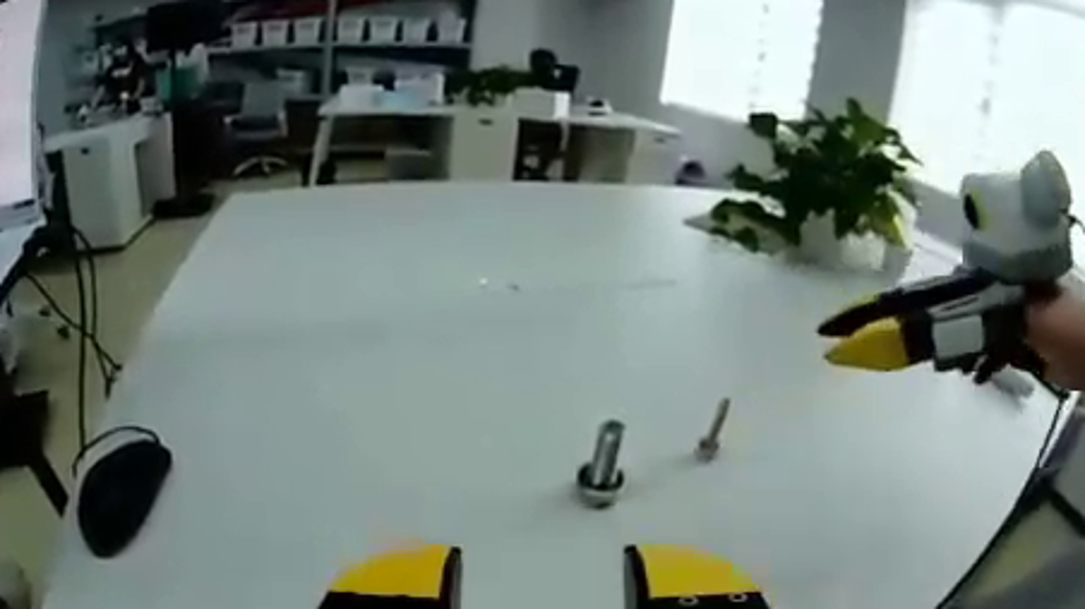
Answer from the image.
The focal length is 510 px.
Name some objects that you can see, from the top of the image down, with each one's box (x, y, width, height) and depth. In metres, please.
1. green potted plant: [449, 65, 81, 40]; 3.243 m
2. gray mesh chair: [228, 79, 60, 98]; 4.149 m
3. green potted plant: [708, 98, 209, 166]; 0.840 m
4. white desk: [310, 103, 372, 82]; 2.989 m
5. white cabinet: [434, 108, 84, 74]; 2.990 m
6. black office chair: [514, 120, 50, 62]; 3.902 m
7. metal bolt: [588, 420, 36, 69]; 0.343 m

